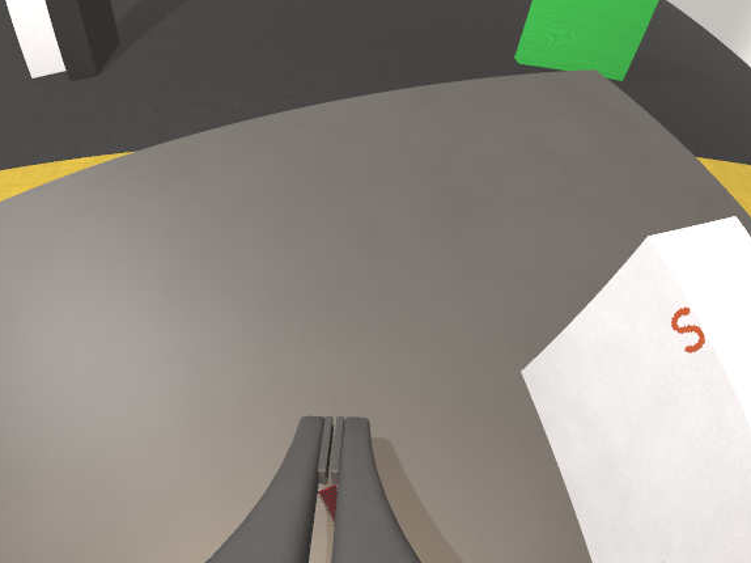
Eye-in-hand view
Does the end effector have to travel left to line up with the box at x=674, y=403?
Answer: No
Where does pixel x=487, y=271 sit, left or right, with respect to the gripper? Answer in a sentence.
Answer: Horizontally, pixel x=487, y=271 is offset from the gripper to the right.
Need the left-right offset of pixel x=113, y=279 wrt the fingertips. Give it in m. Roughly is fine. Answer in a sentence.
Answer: To be in line with pixel x=113, y=279, the fingertips should slide 0.09 meters to the left.
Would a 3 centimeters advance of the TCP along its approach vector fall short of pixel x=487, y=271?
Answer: Yes
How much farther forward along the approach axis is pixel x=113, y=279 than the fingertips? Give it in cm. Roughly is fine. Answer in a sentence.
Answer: The forward offset of pixel x=113, y=279 from the gripper's fingertips along the gripper's axis is 4 centimeters.
